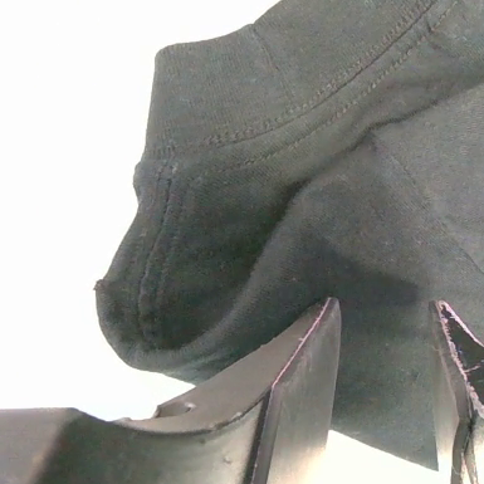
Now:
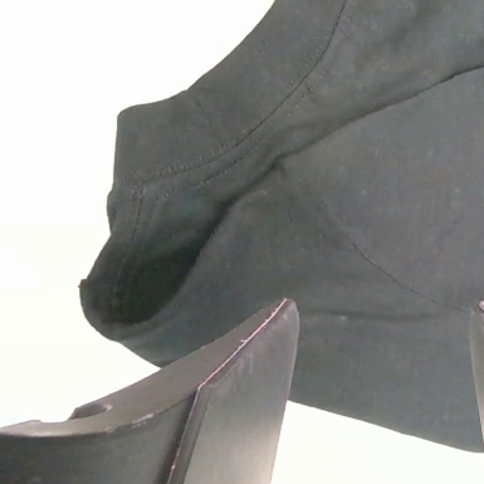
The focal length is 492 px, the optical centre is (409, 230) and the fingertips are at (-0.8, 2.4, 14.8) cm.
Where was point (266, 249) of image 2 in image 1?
[343, 253]
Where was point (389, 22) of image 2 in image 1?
out of view
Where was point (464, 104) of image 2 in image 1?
out of view
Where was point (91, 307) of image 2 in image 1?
[108, 317]
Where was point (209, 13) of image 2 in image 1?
out of view
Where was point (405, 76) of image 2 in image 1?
out of view
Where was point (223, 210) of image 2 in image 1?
[287, 198]
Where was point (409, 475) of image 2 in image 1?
out of view
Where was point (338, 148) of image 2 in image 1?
[459, 120]
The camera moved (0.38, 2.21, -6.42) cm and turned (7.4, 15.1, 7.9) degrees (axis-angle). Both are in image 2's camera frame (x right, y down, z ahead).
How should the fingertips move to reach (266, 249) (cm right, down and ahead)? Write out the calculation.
In image 1: (343, 253)
Lens distortion: small
Corrected for the turn = (343, 253) rotated by (-7.4, -15.1, -7.9) degrees = (210, 341)
Shift in y = 341 - 249 = 92 px
Pixels from centre = 341 - 230 = 111 px
Depth = (focal length * move down - pixels from centre * move ahead) / shift = (492 * 2.21 - 111 * (-6.42)) / 92 = (1087.32 - (-712.62)) / 92 = 1799.94 / 92 = 19.6 cm
Right of the camera = (x - centre x) * depth / focal length = (266 - 409) * 19.6 / 492 = -5.7 cm
Down from the camera = (y - centre y) * depth / focal length = (249 - 230) * 19.6 / 492 = 0.8 cm
From the fingertips = (right, down, depth) - fingertips = (-5.7, 0.8, 19.6) - (-0.8, 2.4, 14.8) = (-4.9, -1.6, 4.8) cm
Between the fingers? no
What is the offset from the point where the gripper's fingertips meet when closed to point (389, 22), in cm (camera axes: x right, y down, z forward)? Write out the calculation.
In image 1: out of view, so can't triangulate
Depth ~ 22.7 cm
Right of the camera = (x - centre x) * depth / focal length = (389 - 409) * 22.7 / 492 = -0.9 cm
Down from the camera = (y - centre y) * depth / focal length = (22 - 230) * 22.7 / 492 = -9.6 cm
From the fingertips = (right, down, depth) - fingertips = (-0.9, -9.6, 22.7) - (-0.8, 2.4, 14.8) = (-0.1, -12.0, 7.9) cm
Between the fingers? no
